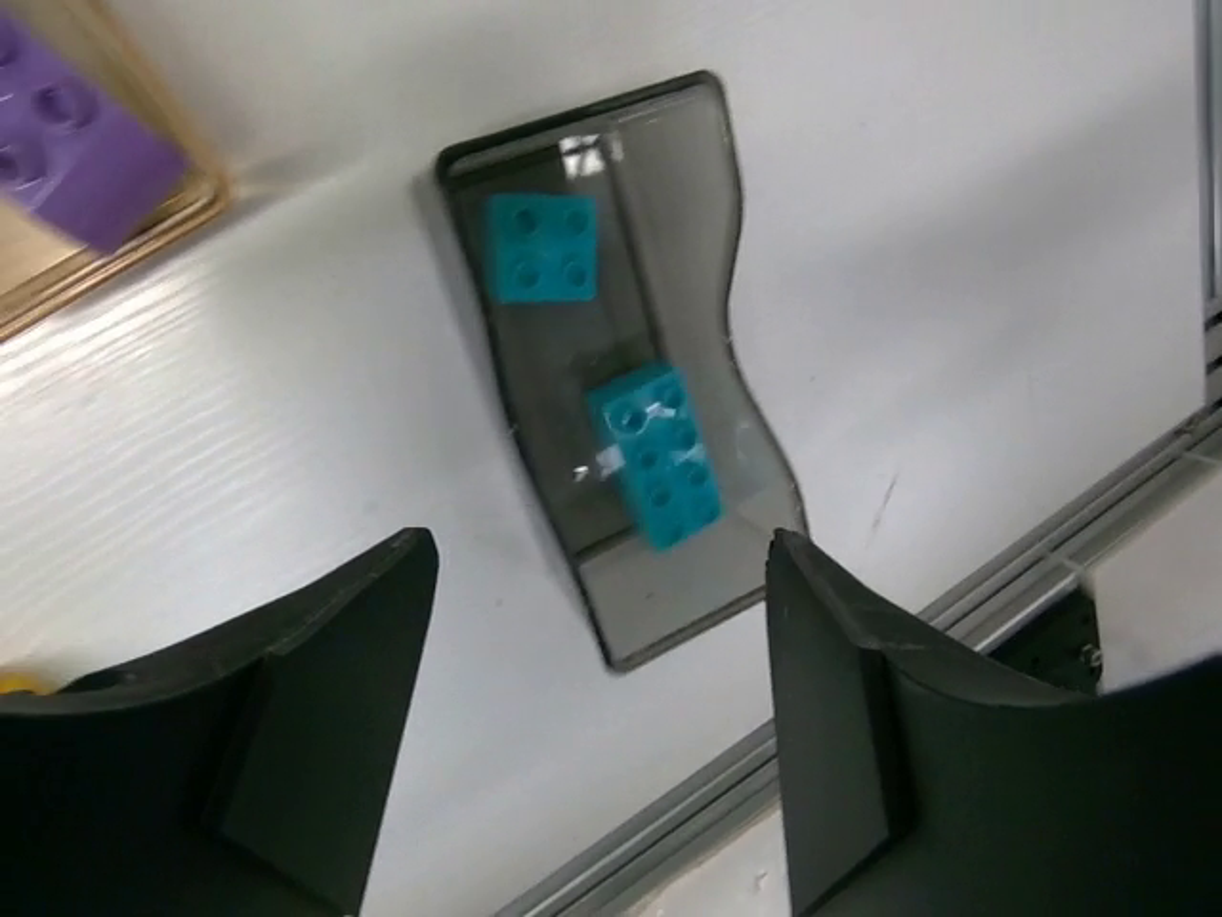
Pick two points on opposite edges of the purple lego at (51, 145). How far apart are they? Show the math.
Physical span ≈ 3.1 cm
Edge pixels: (9, 199), (96, 89)
Span in the image = √((96 − 9)² + (199 − 89)²) = 140 px
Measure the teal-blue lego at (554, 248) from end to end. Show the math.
Physical span ≈ 3.5 cm
Edge pixels: (487, 248), (596, 248)
Span in the image = 596 − 487 = 109 px
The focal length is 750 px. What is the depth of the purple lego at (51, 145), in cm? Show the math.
Distance from the camera = focal length × physical span ÷ span in the image = 750 × 3.1 ÷ 140 = 16.6 cm
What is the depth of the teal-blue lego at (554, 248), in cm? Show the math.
Distance from the camera = focal length × physical span ÷ span in the image = 750 × 3.5 ÷ 109 = 24.1 cm
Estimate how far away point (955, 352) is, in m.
0.34
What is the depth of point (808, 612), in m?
0.11
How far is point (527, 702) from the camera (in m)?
0.31
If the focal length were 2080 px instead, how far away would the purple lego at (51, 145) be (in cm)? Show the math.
Distance from the camera = focal length × physical span ÷ span in the image = 2080 × 3.1 ÷ 140 = 46.1 cm
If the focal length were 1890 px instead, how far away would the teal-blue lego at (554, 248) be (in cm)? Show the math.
Distance from the camera = focal length × physical span ÷ span in the image = 1890 × 3.5 ÷ 109 = 60.7 cm
